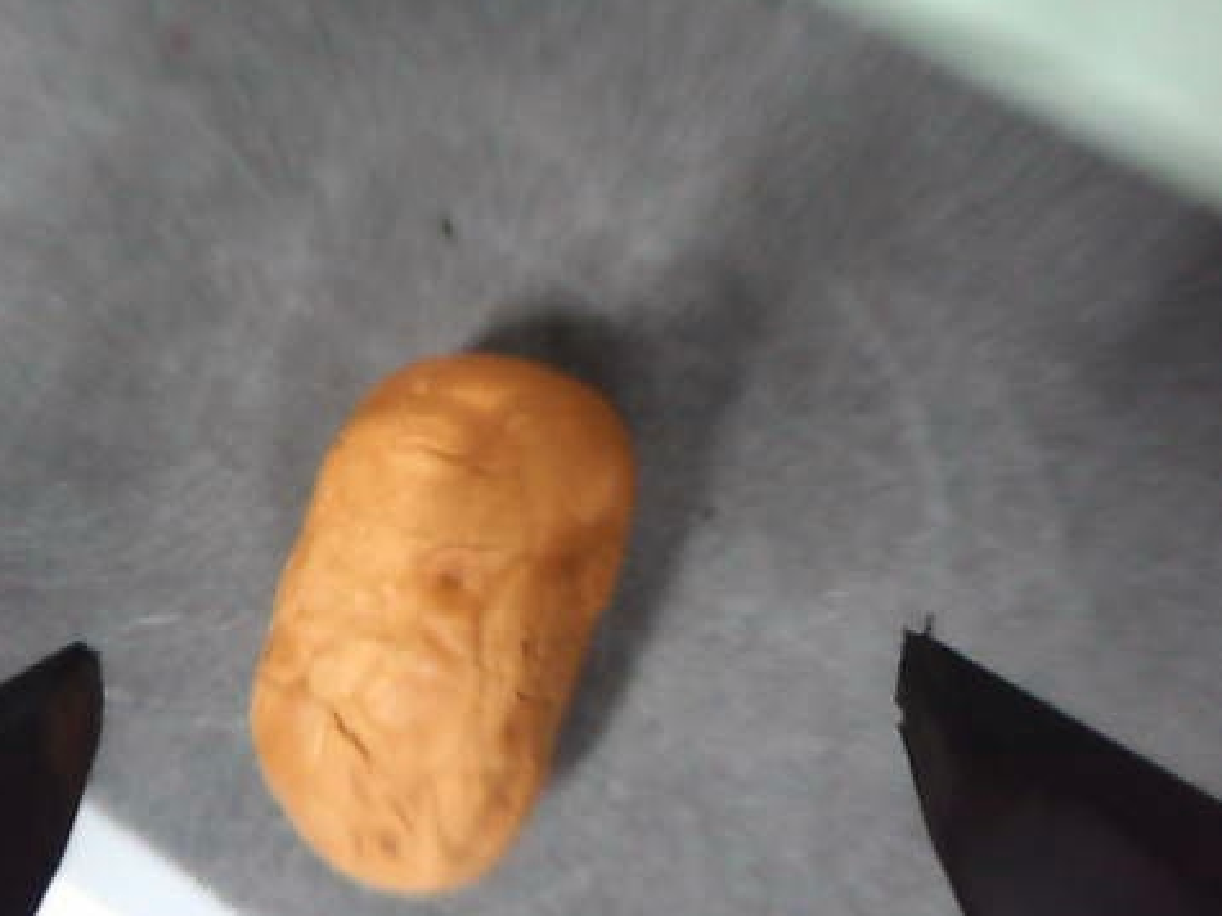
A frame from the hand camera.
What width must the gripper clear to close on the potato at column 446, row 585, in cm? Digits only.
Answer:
4.9
